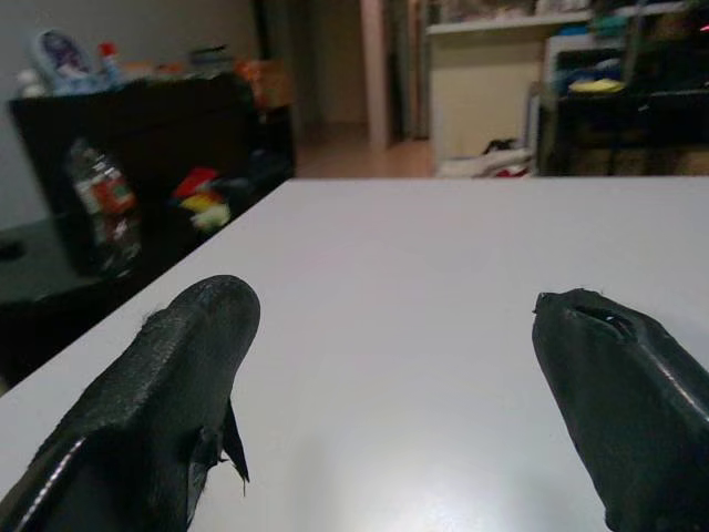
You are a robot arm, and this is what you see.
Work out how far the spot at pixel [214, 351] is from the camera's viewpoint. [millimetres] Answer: Close to 79 millimetres.
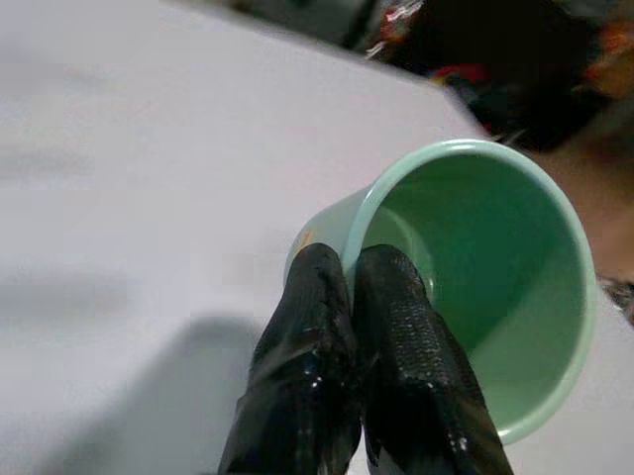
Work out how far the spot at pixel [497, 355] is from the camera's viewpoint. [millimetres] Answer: Close to 125 millimetres.
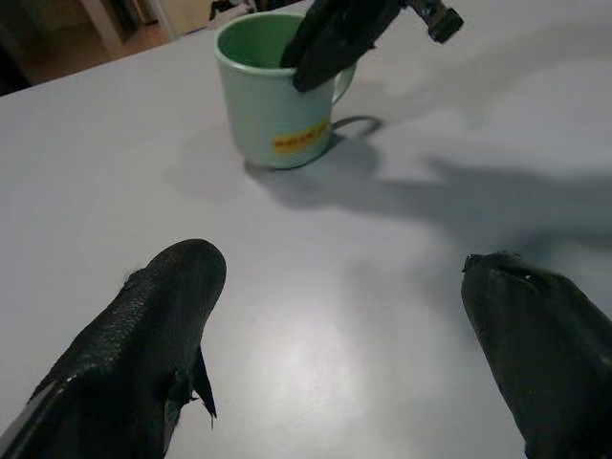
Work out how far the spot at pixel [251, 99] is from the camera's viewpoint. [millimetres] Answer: Close to 237 millimetres.
